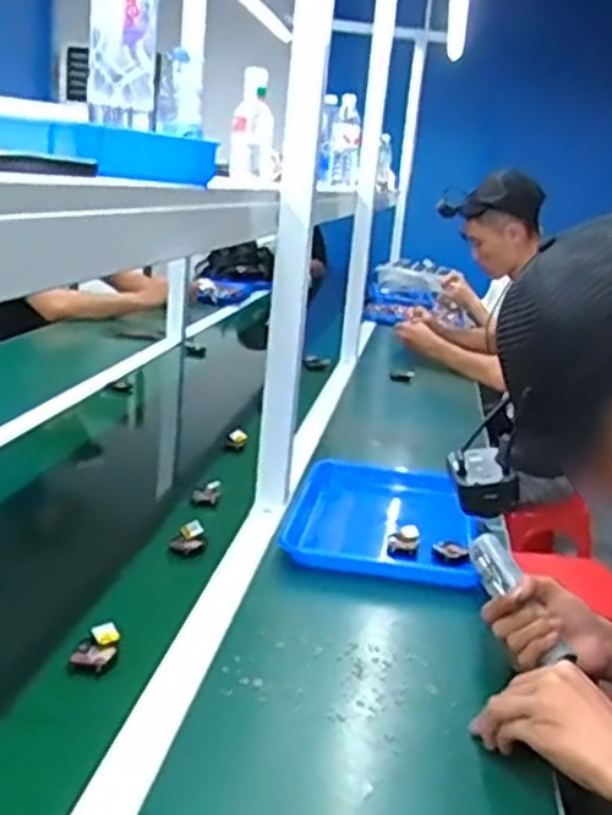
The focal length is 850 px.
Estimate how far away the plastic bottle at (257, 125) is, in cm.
160.4
